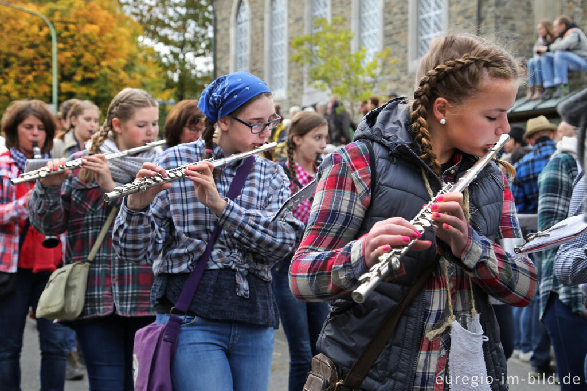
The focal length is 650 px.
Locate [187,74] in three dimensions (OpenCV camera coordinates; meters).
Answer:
(-5.35, -6.10, 32.84)

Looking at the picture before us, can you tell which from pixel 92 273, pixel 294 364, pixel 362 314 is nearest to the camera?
pixel 362 314

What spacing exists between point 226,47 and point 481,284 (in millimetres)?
25734

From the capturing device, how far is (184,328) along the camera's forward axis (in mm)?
2572

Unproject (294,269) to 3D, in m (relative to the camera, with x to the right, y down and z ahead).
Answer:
(0.00, 0.22, 1.93)

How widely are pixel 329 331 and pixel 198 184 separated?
94 centimetres

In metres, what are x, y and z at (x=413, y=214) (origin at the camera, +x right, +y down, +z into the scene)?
(0.35, 0.06, 1.89)

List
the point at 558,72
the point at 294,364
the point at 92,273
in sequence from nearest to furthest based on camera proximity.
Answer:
the point at 92,273, the point at 294,364, the point at 558,72

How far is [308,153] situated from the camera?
17.1 ft

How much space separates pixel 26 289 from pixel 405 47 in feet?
45.8

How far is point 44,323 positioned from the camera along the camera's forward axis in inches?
174

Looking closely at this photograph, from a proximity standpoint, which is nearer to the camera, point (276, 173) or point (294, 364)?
point (276, 173)

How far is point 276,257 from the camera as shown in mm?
2803

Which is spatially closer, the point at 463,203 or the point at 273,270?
the point at 463,203

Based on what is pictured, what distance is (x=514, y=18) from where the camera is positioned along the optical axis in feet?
46.9

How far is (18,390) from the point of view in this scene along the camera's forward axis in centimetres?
418

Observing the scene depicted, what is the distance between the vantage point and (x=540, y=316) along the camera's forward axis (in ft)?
11.3

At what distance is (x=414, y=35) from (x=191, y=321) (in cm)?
1489

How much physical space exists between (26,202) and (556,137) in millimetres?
5977

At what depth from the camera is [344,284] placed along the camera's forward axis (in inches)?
70.2

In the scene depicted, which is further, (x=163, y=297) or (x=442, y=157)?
(x=163, y=297)

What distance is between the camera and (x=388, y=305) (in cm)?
186

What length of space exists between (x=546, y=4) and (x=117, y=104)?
1256 centimetres
